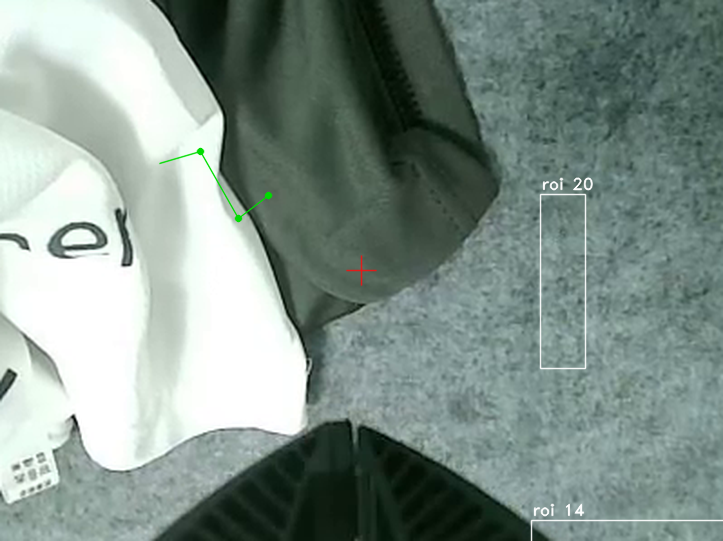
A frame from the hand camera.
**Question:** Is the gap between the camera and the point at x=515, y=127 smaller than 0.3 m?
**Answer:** Yep

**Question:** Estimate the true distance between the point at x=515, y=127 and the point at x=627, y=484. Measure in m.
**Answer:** 0.086 m

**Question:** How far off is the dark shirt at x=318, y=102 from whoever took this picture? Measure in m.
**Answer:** 0.163 m

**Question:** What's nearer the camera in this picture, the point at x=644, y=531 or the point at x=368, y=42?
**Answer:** The point at x=368, y=42

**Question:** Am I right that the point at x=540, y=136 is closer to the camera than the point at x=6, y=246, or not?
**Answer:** Nope

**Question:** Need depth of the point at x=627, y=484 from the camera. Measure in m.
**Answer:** 0.188 m

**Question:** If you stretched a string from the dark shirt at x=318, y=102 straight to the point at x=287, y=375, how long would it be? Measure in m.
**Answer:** 0.060 m

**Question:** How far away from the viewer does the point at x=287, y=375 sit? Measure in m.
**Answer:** 0.183 m

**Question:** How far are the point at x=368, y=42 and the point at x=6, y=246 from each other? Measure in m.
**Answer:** 0.077 m

